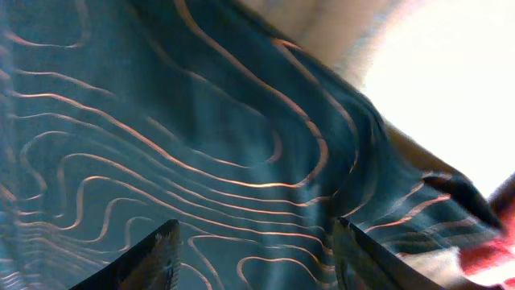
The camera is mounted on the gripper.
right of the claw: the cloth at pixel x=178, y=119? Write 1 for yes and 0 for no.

0

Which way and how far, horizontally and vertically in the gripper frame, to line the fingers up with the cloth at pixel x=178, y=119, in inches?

left 1.3 inches, then up 1.4 inches

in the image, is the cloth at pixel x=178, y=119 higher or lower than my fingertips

higher

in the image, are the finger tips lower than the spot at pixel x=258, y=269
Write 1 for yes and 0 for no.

0

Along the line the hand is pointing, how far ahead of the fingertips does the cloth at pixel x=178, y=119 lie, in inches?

1.3 inches

